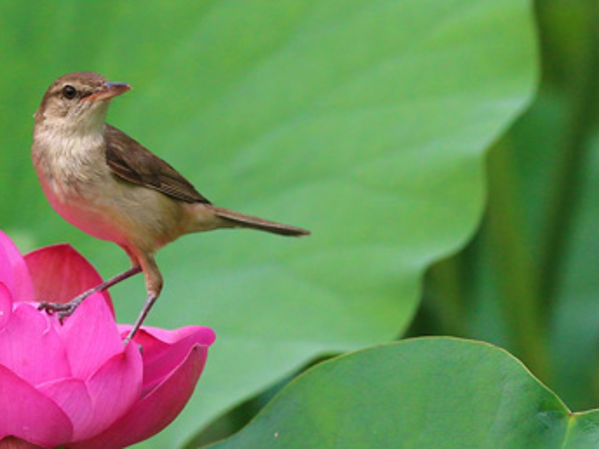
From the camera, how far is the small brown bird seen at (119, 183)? 80.4 centimetres
